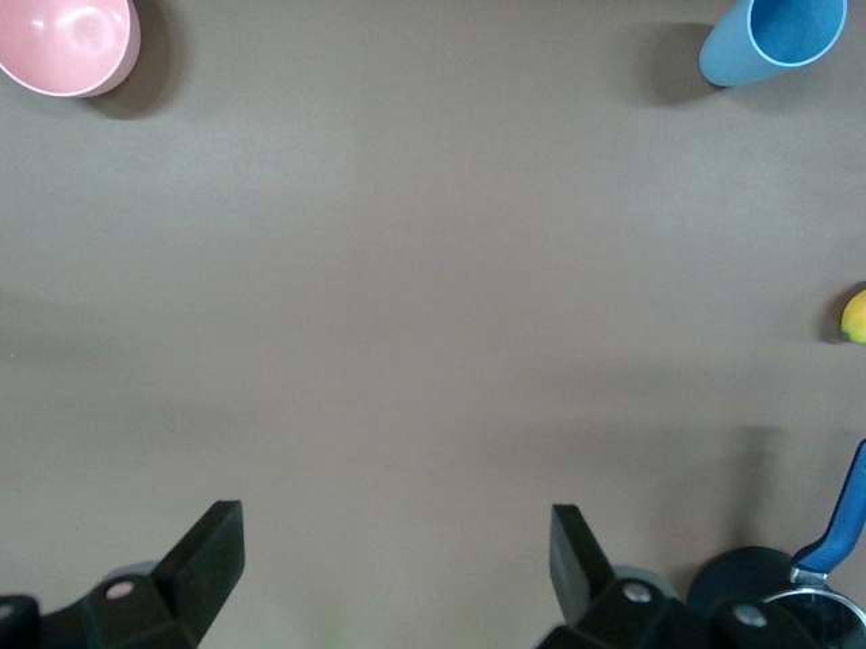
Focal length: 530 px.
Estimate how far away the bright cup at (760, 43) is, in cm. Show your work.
True span ~ 10.7 cm
Opposite edges: (704, 43), (834, 43)
Span in the image = 834 - 704 = 130 px
Distance = focal length * true span / span in the image = 530 * 10.7 / 130 = 43.6 cm
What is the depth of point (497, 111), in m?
0.525
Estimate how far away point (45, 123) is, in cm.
52.8
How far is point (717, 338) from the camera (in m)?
0.567
